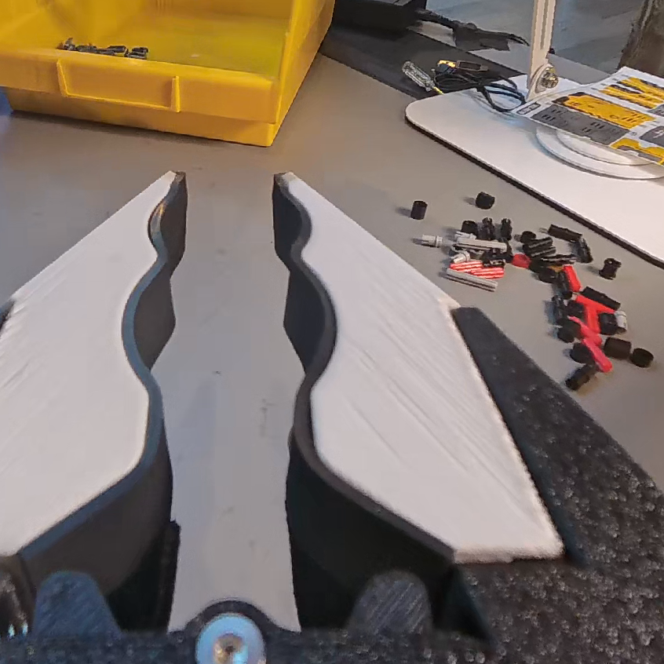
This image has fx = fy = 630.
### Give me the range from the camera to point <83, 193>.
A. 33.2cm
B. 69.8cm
A. 33.2cm

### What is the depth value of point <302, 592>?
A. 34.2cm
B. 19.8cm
B. 19.8cm

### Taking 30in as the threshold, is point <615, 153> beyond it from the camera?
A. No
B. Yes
A. No

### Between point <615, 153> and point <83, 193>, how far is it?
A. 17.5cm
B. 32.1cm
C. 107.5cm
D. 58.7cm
B. 32.1cm

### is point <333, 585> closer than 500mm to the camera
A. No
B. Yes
B. Yes

